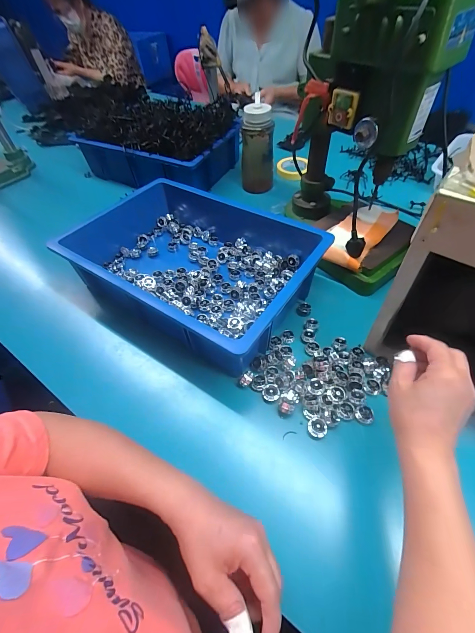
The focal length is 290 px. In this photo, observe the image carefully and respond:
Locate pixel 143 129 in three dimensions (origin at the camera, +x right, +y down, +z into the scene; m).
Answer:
(-0.289, -0.578, 0.889)

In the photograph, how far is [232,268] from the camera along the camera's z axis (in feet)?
2.063

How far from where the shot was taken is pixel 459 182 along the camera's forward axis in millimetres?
277

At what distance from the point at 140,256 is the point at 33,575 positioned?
0.608 meters

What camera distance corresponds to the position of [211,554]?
265mm

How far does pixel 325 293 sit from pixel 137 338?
0.417 m

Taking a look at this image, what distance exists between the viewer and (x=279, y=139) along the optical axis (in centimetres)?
107.2

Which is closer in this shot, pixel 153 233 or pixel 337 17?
pixel 337 17

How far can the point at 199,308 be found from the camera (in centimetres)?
55.4

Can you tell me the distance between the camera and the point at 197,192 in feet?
2.220

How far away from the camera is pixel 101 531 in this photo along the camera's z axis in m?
0.294

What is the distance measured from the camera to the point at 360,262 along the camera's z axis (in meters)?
0.556

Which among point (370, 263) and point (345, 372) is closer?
point (345, 372)

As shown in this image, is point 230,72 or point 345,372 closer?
point 345,372

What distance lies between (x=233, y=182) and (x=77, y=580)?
0.979 metres

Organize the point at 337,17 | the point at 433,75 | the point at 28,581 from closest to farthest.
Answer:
the point at 28,581
the point at 433,75
the point at 337,17

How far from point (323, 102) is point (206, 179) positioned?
467mm

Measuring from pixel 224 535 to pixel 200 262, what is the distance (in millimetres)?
506

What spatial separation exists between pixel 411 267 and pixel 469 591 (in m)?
0.299

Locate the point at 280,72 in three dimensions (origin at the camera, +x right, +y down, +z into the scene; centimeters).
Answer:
(22.9, -128.2, 151.7)

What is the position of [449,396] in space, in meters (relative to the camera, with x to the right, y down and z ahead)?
(0.204, 0.076, 0.277)

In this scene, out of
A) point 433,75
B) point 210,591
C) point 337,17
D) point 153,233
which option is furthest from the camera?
point 153,233

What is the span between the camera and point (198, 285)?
1.904 ft
